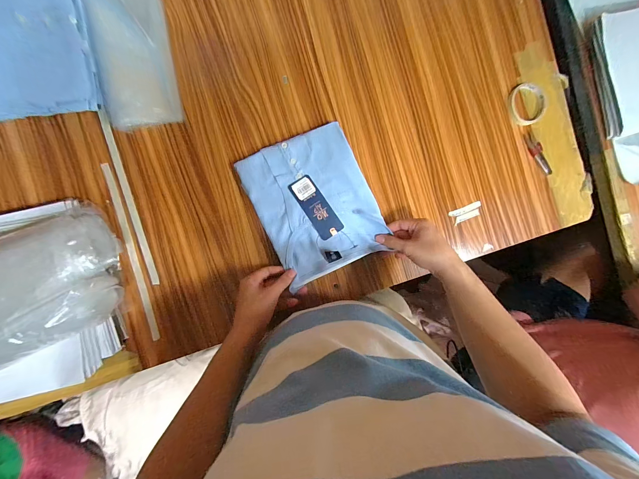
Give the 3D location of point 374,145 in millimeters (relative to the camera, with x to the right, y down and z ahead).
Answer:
(110, -188, 545)

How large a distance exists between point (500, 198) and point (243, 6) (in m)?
0.633

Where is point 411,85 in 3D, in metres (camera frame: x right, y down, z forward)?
(0.188, -0.314, 0.556)

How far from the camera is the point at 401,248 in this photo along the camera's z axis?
1.554 ft

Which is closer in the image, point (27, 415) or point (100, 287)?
point (100, 287)

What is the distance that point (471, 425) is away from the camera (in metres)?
0.206

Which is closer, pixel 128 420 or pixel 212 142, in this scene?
pixel 212 142

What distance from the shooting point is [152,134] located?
48.0 cm

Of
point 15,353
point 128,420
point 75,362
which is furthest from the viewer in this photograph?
point 128,420

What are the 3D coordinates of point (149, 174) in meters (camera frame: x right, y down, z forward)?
(-0.299, -0.115, 0.480)

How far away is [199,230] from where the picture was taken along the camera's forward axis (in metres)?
0.493

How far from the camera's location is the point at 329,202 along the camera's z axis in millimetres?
500

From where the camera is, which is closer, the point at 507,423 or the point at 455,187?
the point at 507,423

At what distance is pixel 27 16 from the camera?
0.387 m

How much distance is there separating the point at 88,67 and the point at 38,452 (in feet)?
4.048

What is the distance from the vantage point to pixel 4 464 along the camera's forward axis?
0.834 metres

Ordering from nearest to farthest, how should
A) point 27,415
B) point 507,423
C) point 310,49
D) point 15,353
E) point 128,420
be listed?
point 507,423
point 15,353
point 310,49
point 128,420
point 27,415

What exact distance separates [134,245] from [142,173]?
0.128 metres

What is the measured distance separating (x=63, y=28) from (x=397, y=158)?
579 mm

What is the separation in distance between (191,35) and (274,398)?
60.3 cm

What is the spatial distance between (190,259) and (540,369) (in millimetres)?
550

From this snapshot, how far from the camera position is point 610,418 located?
0.462 meters

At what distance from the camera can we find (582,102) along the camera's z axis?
2.065 feet
